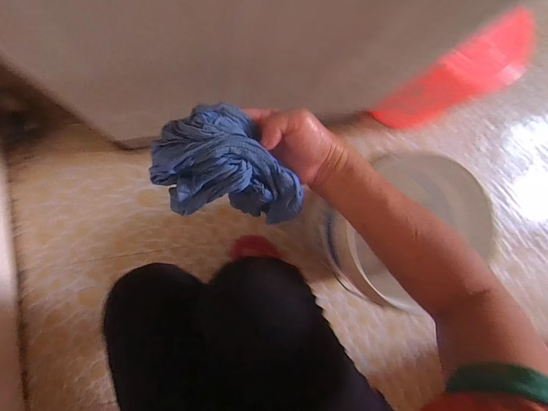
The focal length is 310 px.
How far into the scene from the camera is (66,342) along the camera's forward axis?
0.624 metres

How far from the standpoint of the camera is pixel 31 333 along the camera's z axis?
61.2 centimetres

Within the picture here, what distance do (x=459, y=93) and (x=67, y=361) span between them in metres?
0.993

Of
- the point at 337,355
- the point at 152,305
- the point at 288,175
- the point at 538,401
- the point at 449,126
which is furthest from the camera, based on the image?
the point at 449,126

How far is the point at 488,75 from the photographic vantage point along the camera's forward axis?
2.096 feet

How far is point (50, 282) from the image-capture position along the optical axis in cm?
61.8

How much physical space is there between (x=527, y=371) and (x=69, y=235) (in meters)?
0.727

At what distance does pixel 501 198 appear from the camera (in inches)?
34.86

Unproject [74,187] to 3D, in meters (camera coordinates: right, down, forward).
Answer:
(-0.422, -0.039, 0.633)

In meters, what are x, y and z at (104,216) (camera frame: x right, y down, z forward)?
(-0.365, 0.022, 0.647)

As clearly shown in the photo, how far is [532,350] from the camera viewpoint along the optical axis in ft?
0.888

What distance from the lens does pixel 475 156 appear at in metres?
0.879

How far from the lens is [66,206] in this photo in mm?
631

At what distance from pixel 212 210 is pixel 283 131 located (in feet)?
1.441

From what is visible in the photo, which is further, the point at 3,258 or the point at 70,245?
the point at 70,245

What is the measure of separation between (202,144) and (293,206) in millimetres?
116

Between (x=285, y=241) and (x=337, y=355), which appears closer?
(x=337, y=355)

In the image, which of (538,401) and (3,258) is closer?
(538,401)

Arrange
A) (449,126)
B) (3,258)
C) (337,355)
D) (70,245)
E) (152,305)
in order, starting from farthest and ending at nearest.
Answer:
(449,126)
(70,245)
(3,258)
(152,305)
(337,355)

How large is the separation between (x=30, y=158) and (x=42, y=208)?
105 millimetres

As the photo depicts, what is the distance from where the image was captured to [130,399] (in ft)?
1.464

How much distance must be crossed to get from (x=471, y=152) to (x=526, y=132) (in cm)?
17.3

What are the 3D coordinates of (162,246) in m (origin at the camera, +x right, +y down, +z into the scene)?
(-0.248, 0.091, 0.675)
